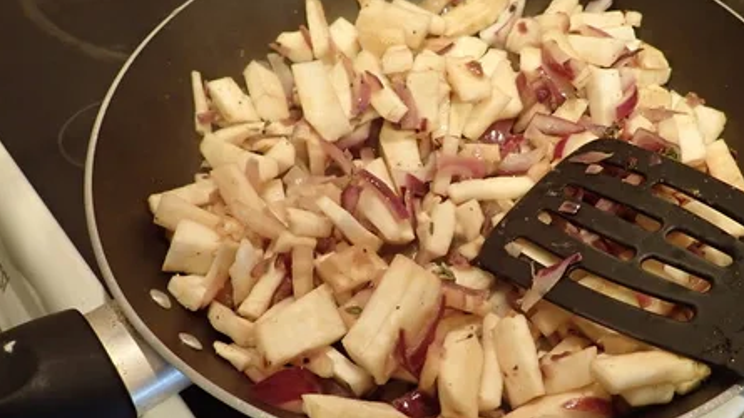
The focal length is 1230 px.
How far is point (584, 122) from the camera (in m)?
0.54
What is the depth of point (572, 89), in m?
0.56
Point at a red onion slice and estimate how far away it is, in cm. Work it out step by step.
Pixel: (288, 387)
Edge pixels: (253, 393), (320, 378)
Apparent size = √((320 - 253)² + (393 - 378)²) = 69 px
Physical size ≈ 2.5 cm
Depth = focal length · physical size / apparent size = 1230 · 2.5 / 69 = 44.6 cm
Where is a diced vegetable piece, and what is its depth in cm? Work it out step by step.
Pixel: (393, 316)
Edge pixels: (361, 367), (422, 268)
Apparent size = √((422 - 361)² + (367 - 268)²) = 116 px
Physical size ≈ 4.3 cm
Depth = focal length · physical size / apparent size = 1230 · 4.3 / 116 = 45.6 cm
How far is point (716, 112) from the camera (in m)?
0.56
